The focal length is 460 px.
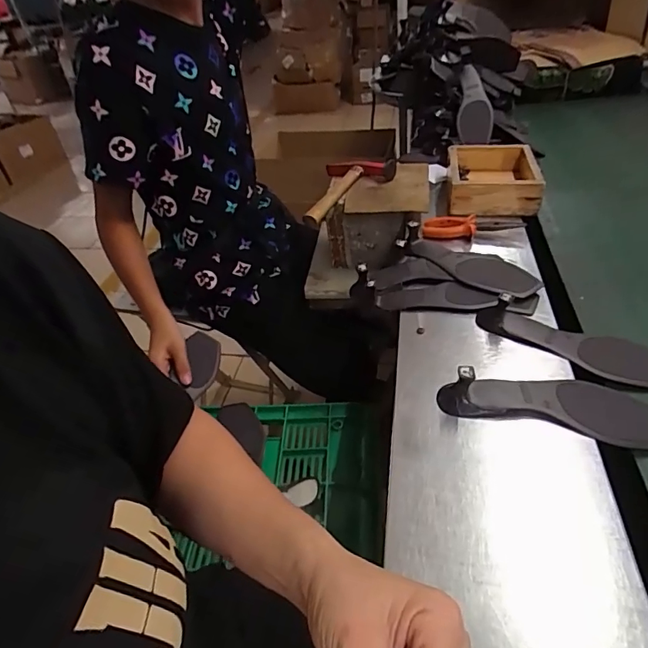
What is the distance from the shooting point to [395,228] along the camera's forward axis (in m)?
0.866

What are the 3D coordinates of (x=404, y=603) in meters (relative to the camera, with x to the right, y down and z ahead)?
(0.040, 0.141, 0.232)

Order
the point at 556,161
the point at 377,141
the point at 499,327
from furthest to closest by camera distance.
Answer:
the point at 377,141 → the point at 556,161 → the point at 499,327

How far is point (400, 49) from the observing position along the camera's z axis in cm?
136.8

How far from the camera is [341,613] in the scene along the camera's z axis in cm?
23.1

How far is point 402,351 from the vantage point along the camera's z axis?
0.592 metres

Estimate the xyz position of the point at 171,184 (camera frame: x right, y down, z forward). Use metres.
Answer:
(-0.280, -0.256, 0.848)

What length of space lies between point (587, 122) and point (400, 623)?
58.27 inches

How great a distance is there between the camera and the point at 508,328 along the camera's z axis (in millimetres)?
585

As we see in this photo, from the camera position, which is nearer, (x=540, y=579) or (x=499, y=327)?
(x=540, y=579)

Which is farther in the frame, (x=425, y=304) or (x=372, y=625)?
(x=425, y=304)

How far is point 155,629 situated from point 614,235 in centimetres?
90.0

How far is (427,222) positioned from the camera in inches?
31.69

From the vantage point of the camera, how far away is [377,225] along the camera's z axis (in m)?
0.874

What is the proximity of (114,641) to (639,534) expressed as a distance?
0.412 metres

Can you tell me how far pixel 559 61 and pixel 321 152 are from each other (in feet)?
2.700

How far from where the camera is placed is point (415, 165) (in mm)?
979

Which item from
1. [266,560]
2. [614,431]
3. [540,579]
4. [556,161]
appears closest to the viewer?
[266,560]

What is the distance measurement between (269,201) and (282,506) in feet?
2.717

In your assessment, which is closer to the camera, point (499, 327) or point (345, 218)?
point (499, 327)

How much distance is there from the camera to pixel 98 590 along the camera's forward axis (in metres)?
0.208

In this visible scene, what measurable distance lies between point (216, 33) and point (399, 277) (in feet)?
2.038

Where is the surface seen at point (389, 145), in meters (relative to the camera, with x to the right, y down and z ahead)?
(0.232, -0.634, 1.636)
